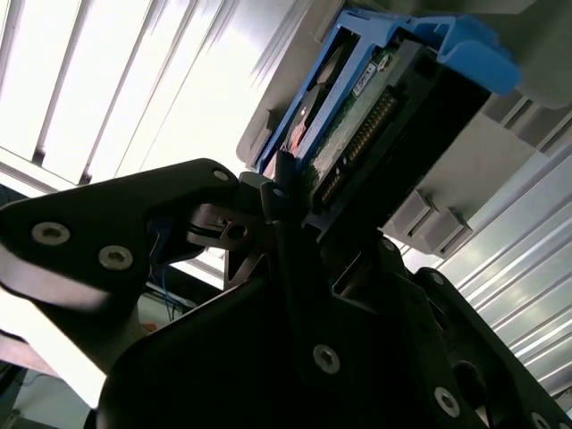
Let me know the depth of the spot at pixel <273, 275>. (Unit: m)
0.085

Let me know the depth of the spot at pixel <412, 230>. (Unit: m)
0.298

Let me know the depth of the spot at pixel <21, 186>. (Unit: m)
0.305

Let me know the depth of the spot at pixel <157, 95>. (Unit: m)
0.267

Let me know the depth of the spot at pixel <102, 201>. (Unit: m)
0.081

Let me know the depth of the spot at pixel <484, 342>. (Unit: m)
0.103

